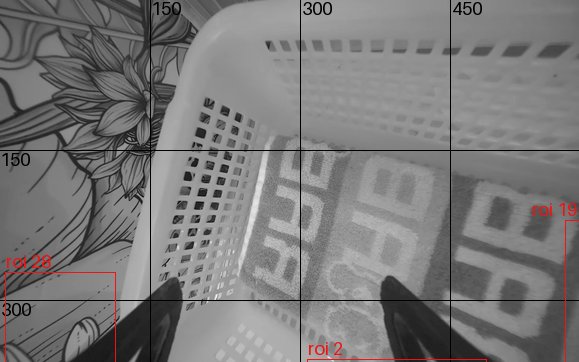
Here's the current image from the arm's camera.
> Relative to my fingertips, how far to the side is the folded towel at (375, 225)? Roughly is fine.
right 6 centimeters
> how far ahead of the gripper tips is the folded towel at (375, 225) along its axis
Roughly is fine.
approx. 5 centimeters
